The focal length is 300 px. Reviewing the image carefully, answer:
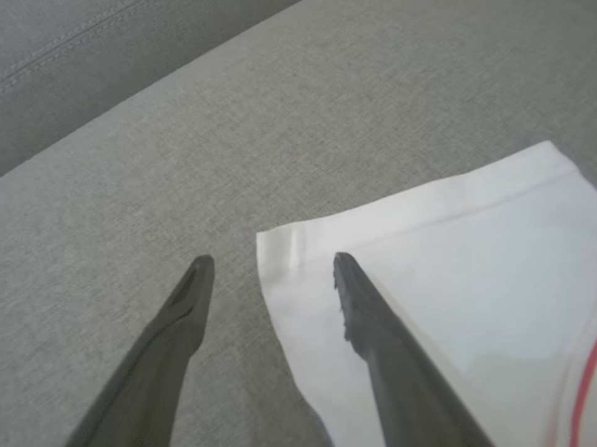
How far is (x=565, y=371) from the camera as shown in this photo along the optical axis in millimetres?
103

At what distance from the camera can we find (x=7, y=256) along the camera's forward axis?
12.5 centimetres

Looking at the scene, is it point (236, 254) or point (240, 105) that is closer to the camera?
point (236, 254)

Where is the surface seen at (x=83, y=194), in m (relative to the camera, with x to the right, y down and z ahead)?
(-0.104, -0.015, 0.138)

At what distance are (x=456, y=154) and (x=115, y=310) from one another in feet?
0.52

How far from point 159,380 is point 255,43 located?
0.20m

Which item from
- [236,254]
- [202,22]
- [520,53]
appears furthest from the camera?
[202,22]

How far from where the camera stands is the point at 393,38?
0.18 m

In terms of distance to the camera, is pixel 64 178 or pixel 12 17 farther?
pixel 12 17

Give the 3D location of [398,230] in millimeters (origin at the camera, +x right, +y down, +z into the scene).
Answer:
(40, 3, 126)

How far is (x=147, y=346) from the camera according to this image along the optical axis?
6.5 cm

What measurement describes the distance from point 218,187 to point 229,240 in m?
0.03

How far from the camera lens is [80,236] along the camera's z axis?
12.7 centimetres

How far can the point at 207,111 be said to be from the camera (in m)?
0.16

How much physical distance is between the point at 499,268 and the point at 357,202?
0.190 ft

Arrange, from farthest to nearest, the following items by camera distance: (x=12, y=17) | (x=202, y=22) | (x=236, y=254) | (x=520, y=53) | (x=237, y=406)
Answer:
(x=202, y=22) → (x=12, y=17) → (x=520, y=53) → (x=236, y=254) → (x=237, y=406)

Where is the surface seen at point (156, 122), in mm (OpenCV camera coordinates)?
(-76, -54, 159)

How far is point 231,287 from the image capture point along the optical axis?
11.7cm

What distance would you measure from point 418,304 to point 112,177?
14.7 cm

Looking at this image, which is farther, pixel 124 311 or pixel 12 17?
pixel 12 17

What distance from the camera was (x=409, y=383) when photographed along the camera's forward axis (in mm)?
62

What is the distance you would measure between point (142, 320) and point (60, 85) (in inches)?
9.40

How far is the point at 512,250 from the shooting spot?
0.12 metres
